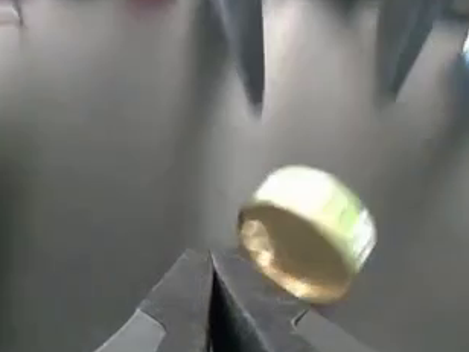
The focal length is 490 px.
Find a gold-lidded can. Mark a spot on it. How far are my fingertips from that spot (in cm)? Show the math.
Where the fingertips would meet: at (213, 272), depth ≈ 11.0 cm
Gold-lidded can: at (308, 235), depth ≈ 30.5 cm
Ahead = object depth - fingertip depth = 30.5 - 11.0 = 19.5 cm
Right of the fingertips ≈ 7.7 cm
Down from the fingertips ≈ 1.2 cm
Straight-line distance = sqrt(ahead^2 + right^2 + down^2) = sqrt(19.5^2 + 7.7^2 + 1.2^2) = 21.0 cm
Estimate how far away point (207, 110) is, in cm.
46.3
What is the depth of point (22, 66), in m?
0.48
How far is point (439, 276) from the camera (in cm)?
38.2
